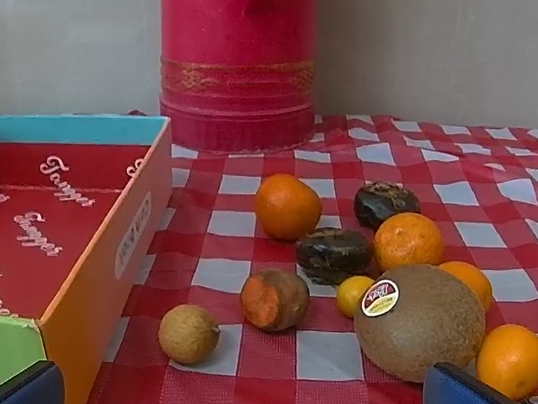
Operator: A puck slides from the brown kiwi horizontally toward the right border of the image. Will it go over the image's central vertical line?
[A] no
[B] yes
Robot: [A]
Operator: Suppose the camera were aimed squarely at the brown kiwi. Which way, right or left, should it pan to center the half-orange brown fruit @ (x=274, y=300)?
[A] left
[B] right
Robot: [A]
